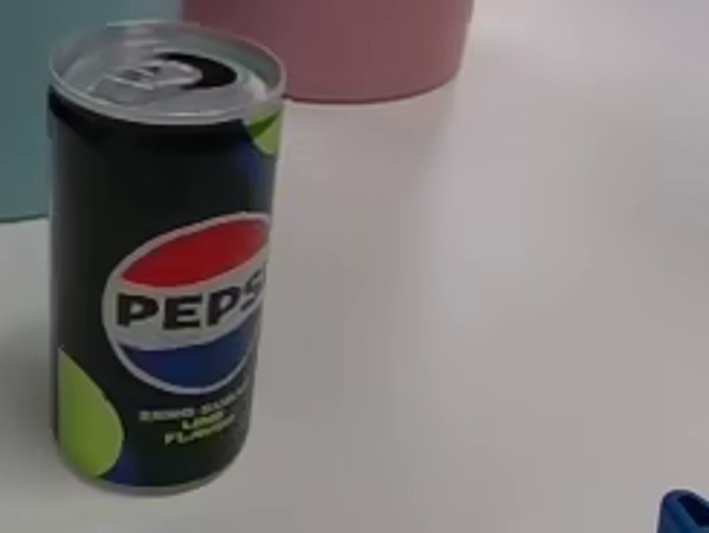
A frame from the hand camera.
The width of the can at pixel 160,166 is 1.9 inches.
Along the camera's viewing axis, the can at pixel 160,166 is 9.2 inches out.
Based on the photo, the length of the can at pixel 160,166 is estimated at 4.5 inches.
